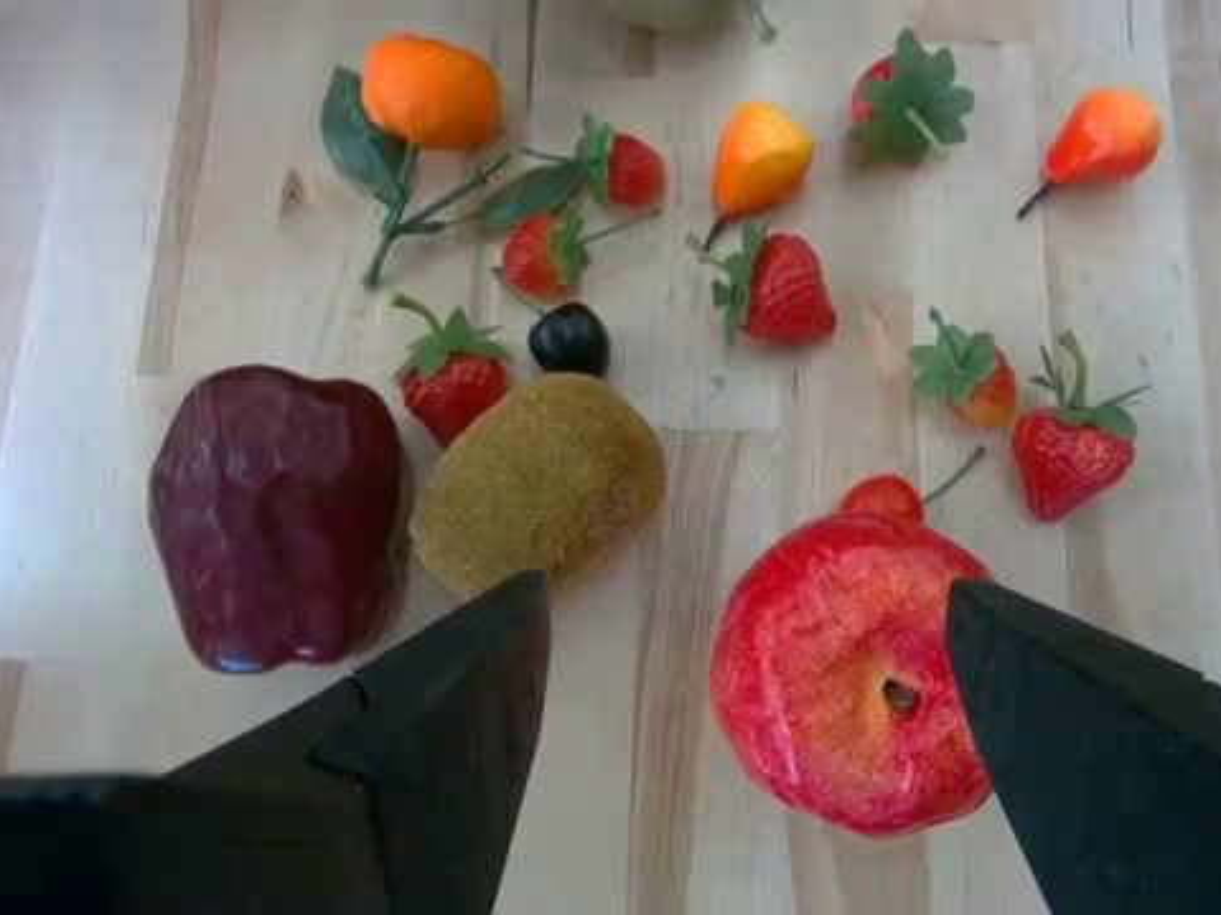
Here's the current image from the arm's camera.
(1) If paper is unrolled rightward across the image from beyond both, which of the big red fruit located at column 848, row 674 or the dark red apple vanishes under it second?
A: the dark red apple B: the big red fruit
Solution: B
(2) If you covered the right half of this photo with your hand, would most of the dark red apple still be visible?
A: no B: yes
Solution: B
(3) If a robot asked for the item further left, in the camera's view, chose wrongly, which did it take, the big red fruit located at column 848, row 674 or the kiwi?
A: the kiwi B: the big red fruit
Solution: B
